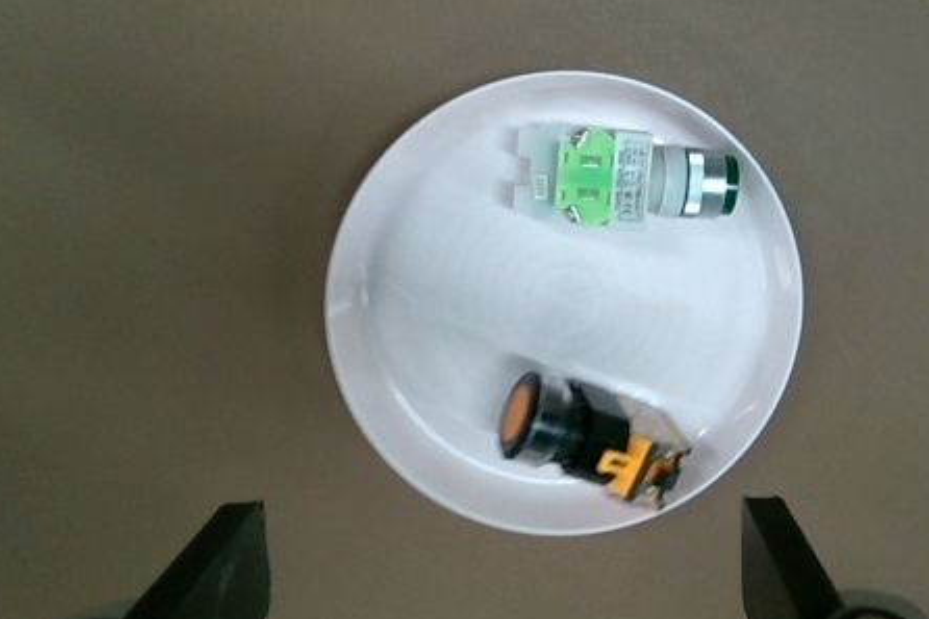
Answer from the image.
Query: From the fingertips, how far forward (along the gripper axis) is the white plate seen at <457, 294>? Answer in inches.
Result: 6.5 in
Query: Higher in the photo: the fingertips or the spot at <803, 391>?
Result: the spot at <803, 391>
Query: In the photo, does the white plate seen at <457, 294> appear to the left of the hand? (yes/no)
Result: yes
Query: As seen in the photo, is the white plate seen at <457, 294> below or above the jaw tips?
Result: above
